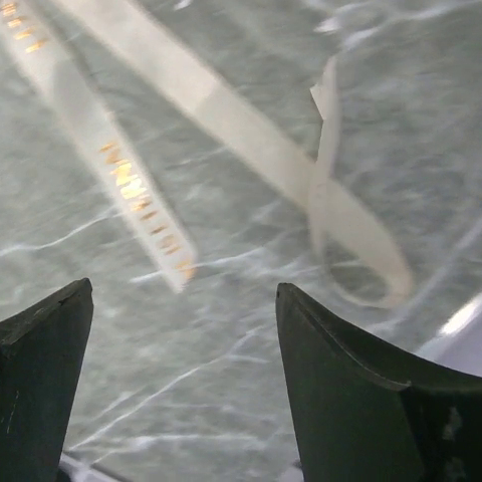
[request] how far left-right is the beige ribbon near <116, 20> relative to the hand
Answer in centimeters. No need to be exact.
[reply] left: 4 centimeters
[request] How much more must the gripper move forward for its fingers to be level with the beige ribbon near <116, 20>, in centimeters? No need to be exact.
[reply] 14 centimeters
